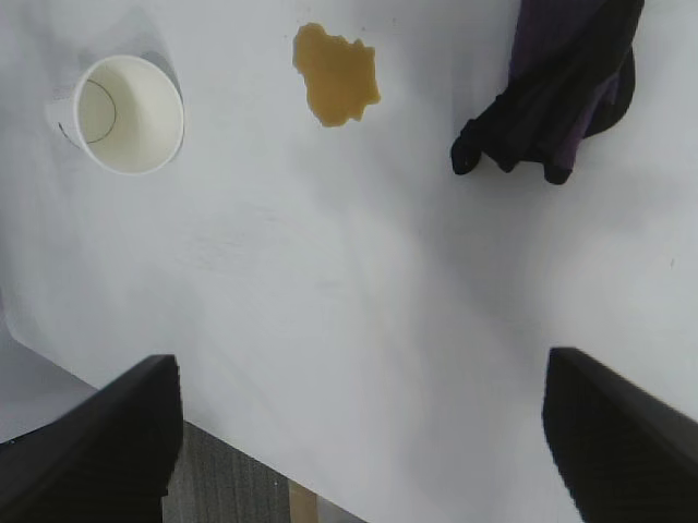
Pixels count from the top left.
measured depth of the rag at x=555, y=93: 24cm
the spot at pixel x=606, y=163 depth: 26cm
estimated depth of the stain at x=337, y=73: 34cm
